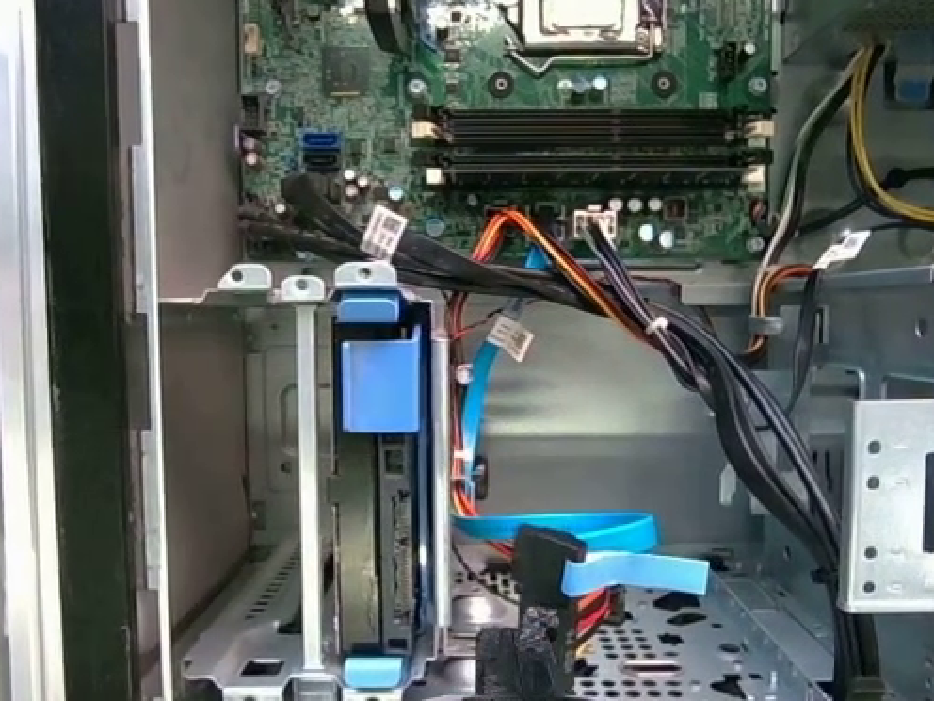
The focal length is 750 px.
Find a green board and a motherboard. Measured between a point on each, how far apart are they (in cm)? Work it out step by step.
Green board: at (315, 70), depth ~ 34.0 cm
Motherboard: at (458, 61), depth ~ 33.8 cm
Gap across the image ~ 6.6 cm
Depth gap = 34.0 - 33.8 = 0.2 cm
Distance = sqrt(gap across the image**2 + depth gap**2) = sqrt(6.6**2 + 0.2**2) = 6.6 cm
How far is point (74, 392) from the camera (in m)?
0.194
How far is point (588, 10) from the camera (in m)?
0.334
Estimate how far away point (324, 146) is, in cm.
33.7
